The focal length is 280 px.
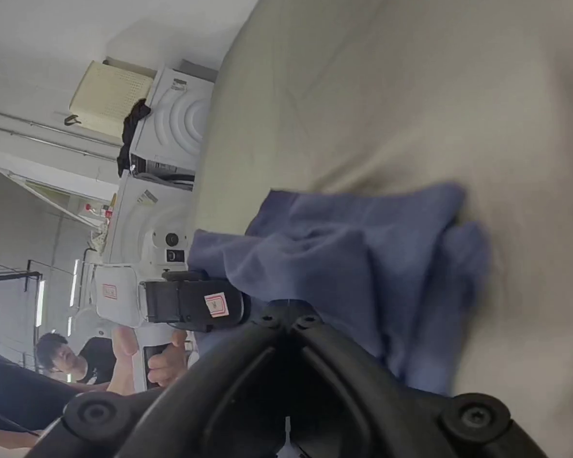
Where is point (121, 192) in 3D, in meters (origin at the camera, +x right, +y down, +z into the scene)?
(-0.742, -0.137, 1.088)

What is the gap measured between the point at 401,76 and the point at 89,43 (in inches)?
74.66

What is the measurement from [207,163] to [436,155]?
33.33 inches

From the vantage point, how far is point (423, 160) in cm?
14.2

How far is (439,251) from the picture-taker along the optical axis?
0.12 metres

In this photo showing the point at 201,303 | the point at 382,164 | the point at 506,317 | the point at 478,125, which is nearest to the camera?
the point at 506,317

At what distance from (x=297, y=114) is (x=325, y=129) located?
0.250 feet

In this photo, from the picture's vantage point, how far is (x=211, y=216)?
0.65 metres

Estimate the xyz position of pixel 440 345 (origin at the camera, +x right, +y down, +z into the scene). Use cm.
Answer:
(7.1, 5.8, 11.1)

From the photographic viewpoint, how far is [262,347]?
77 mm

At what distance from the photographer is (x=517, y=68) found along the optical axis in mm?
85

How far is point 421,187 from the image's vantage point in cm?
14.2

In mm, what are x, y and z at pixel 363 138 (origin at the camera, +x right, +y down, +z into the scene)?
(58, -67, 192)

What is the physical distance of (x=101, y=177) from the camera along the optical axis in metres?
1.79

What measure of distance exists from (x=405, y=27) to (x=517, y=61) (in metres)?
0.10

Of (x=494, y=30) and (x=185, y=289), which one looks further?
(x=185, y=289)

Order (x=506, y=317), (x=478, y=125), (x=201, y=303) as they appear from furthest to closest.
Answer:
(x=201, y=303), (x=478, y=125), (x=506, y=317)

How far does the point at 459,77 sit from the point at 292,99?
0.24 meters

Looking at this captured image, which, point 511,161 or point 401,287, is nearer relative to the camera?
point 511,161

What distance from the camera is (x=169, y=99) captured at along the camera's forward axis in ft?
4.03

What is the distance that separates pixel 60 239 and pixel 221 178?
3334 millimetres

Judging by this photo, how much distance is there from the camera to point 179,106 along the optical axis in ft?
4.11

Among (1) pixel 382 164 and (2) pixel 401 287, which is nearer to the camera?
(2) pixel 401 287
